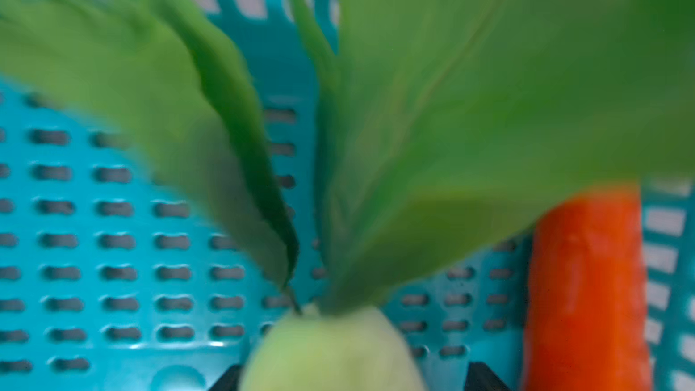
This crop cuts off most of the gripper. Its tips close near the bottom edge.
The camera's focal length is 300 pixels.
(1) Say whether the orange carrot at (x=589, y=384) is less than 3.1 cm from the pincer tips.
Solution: no
